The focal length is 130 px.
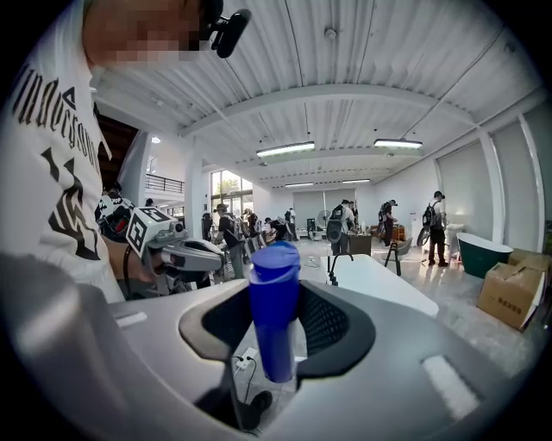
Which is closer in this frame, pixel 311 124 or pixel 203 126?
pixel 203 126

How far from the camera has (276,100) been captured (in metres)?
1.374

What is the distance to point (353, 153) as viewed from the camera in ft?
9.651

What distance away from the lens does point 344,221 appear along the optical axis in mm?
2442

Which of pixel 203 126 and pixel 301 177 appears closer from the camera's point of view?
pixel 203 126

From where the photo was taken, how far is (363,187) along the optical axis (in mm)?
5112

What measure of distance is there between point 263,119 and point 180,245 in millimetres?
2545

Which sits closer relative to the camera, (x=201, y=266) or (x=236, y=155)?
(x=201, y=266)

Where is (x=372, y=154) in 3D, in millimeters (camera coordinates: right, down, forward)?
(2485, -1690, 2815)

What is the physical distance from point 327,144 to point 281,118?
144.3 cm

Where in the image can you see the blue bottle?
(274,276)

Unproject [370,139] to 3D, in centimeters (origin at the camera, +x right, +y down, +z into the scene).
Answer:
(218.0, -187.9, 242.5)

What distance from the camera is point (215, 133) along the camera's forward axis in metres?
2.188

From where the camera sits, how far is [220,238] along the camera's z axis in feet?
7.447

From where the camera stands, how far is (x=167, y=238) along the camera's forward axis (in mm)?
191

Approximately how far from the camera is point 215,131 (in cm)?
213.1

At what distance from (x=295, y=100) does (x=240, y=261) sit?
264.9 centimetres

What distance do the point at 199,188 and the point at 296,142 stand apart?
2387 millimetres
